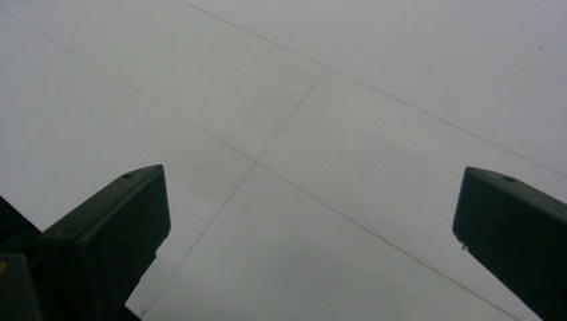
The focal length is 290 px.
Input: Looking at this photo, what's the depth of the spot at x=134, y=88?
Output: The depth is 222 mm.
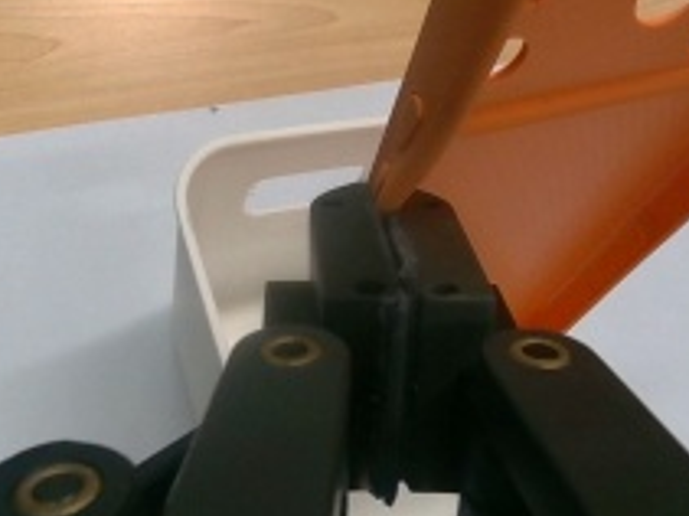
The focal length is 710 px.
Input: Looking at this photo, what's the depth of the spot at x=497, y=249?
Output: The depth is 166 mm.
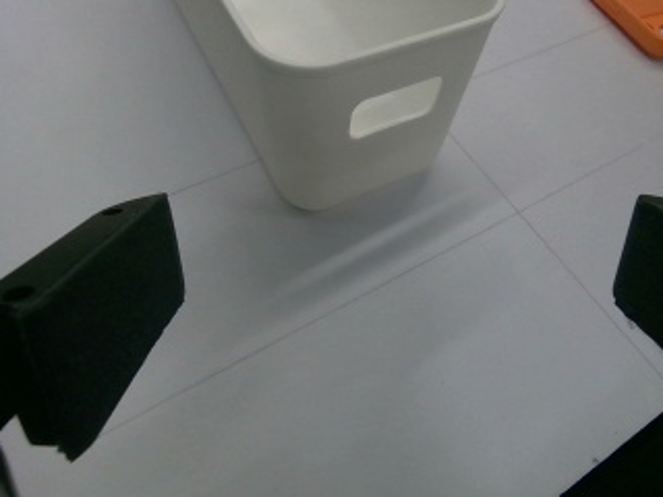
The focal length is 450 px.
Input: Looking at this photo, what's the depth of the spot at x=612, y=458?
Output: The depth is 169 mm.
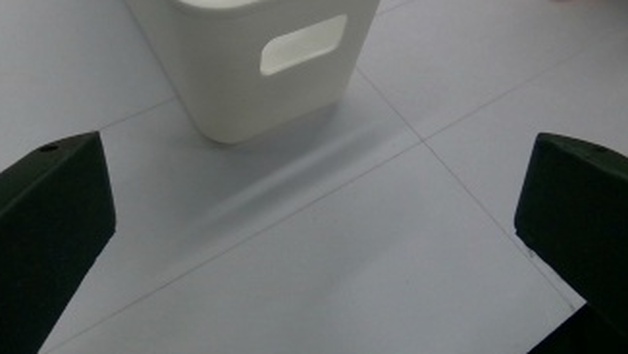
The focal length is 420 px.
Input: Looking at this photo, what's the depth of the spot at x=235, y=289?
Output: The depth is 183 mm.
